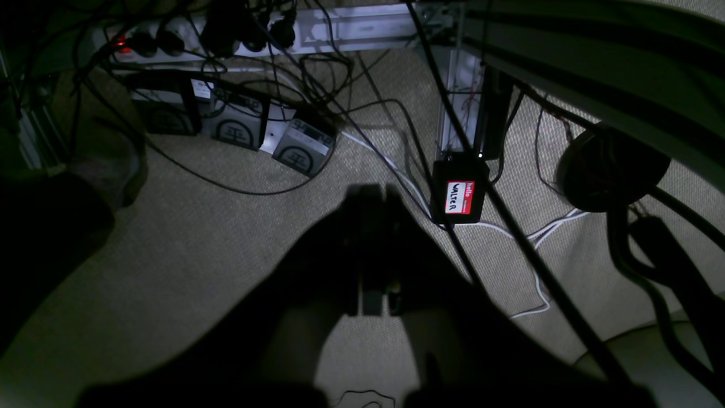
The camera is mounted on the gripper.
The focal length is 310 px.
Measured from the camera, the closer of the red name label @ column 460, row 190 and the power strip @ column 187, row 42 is the power strip.
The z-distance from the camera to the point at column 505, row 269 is 84.1 centimetres.
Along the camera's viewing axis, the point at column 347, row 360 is 95.2 centimetres out.
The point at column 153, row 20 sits 41.5 centimetres from the camera.
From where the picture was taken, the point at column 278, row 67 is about 51.8 centimetres away.
